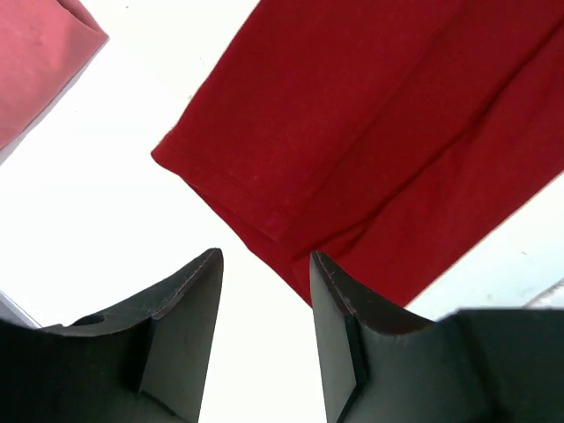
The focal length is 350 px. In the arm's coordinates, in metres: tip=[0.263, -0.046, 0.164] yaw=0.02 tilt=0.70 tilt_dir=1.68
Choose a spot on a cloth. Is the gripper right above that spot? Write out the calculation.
Cloth: at (371, 132)
Where the gripper would land: (284, 204)
Gap right in the image ≈ 0.069 m
Gap up in the image ≈ 0.060 m
Image right, in the arm's axes = (cos(yaw), sin(yaw)) = (cos(0.02), sin(0.02)) = (1.000, 0.020)
Image up, in the arm's axes = (-sin(yaw), cos(yaw)) = (-0.020, 1.000)
Move = gap right × image right + gap up × image up = 0.069 × (1.000, 0.020) + 0.060 × (-0.020, 1.000) = (0.068, 0.061) m
Target = tip + move = (0.263, -0.046) + (0.068, 0.061) = (0.331, 0.015) m
Length of the move = √(0.068² + 0.061²) = 0.091 m
Lined up (within 0.02 m)? 0.091 ≥ 0.02, so no
